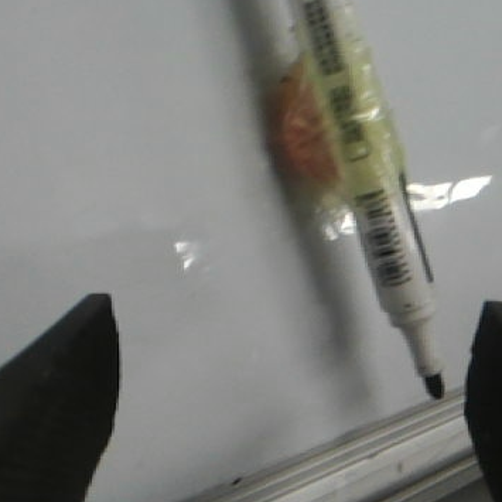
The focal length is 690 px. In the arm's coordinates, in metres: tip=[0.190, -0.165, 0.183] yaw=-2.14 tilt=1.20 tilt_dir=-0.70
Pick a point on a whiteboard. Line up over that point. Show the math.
Whiteboard: pixel (68, 36)
Going straight down, the gripper lands at: (191, 497)
Gap right in the image ≈ -0.053 m
Gap up in the image ≈ 0.066 m
Image right, in the arm's axes = (cos(yaw), sin(yaw)) = (cos(-2.14), sin(-2.14)) = (-0.539, -0.842)
Image up, in the arm's axes = (-sin(yaw), cos(yaw)) = (0.842, -0.539)
Move = gap right × image right + gap up × image up = -0.053 × (-0.539, -0.842) + 0.066 × (0.842, -0.539) = (0.084, 0.009) m
New position = tip + move = (0.190, -0.165) + (0.084, 0.009) = (0.274, -0.156) m
Length of the move = √(0.084² + 0.009²) = 0.084 m
Lined up before the move (within 0.02 m)? 0.084 ≥ 0.02, so no
